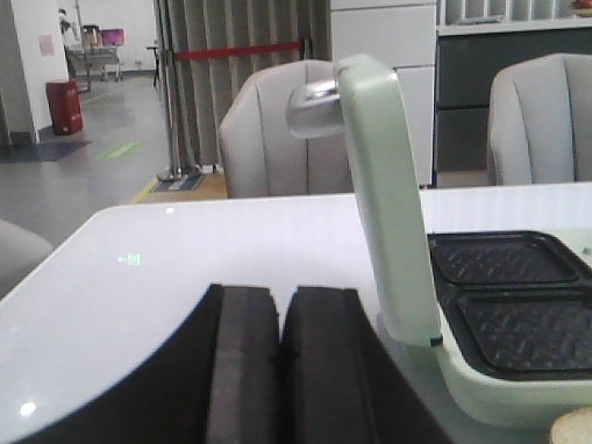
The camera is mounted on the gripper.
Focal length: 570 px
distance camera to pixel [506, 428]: 40.5 cm.
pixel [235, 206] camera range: 92.1 cm.
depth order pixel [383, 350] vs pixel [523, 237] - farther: Pixel [523, 237].
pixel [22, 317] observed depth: 59.8 cm.
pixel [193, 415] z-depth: 7.6 cm.
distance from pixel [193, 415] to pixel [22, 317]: 59.4 cm.
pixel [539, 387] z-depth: 35.3 cm.
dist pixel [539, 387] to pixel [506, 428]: 6.7 cm.
